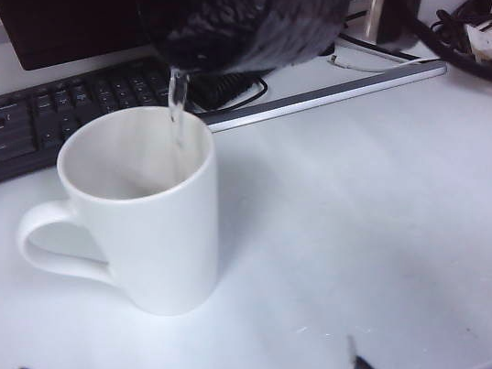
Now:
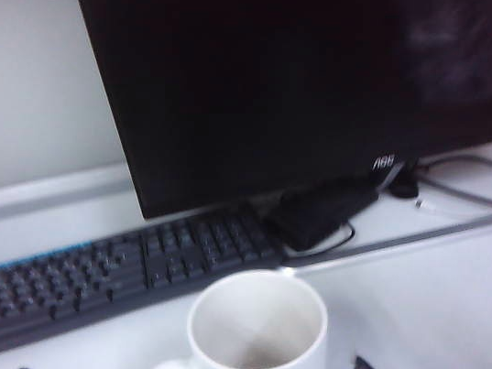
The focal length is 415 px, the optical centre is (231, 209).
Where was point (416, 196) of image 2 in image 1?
[332, 51]
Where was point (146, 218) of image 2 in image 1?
[27, 70]
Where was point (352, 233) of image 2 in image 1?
[264, 87]
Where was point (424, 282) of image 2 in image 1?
[331, 133]
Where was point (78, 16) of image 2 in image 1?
out of view
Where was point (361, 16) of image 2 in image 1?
out of view
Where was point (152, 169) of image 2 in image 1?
[22, 1]
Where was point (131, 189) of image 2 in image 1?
[9, 39]
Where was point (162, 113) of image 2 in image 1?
out of view
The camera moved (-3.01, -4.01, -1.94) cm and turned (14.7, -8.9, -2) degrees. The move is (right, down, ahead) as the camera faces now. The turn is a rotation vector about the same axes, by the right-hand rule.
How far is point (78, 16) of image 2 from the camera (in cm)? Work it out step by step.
Match in image 1: out of view, so can't triangulate
Depth by eye ≈ 42.9 cm
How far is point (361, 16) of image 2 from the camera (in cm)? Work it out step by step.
Match in image 1: out of view, so can't triangulate
Depth by eye ≈ 38.2 cm
